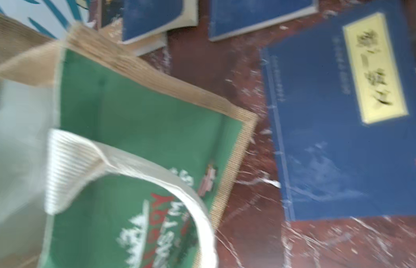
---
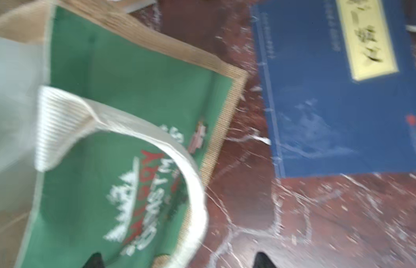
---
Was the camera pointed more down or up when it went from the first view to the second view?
Down.

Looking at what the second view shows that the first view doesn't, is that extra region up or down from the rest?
Down.

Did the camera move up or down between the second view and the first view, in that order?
Up.

